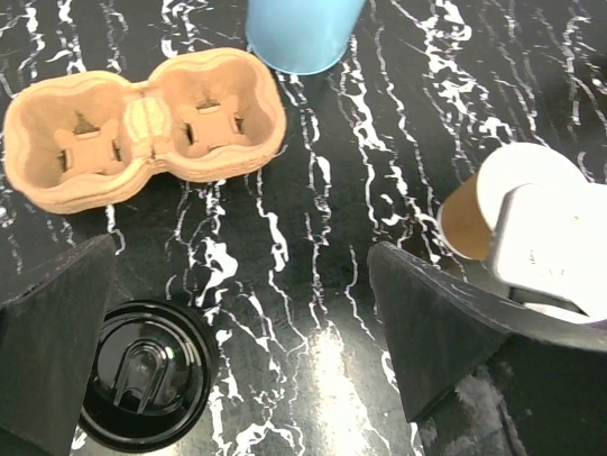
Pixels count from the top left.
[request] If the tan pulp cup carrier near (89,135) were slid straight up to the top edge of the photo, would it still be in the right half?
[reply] no
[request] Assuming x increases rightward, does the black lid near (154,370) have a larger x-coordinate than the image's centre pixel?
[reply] no
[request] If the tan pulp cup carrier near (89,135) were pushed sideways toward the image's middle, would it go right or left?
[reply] right
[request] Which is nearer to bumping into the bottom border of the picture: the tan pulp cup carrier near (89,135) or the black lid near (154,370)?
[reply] the black lid
